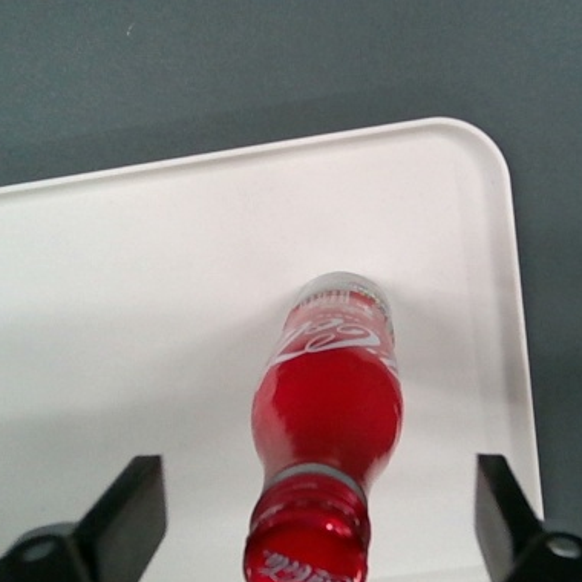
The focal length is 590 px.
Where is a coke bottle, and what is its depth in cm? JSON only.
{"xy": [325, 421], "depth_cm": 16.7}
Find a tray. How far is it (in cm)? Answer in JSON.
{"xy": [83, 345], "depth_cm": 31.3}
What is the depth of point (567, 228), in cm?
30.1
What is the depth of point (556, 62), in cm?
28.6
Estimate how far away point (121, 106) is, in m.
0.29
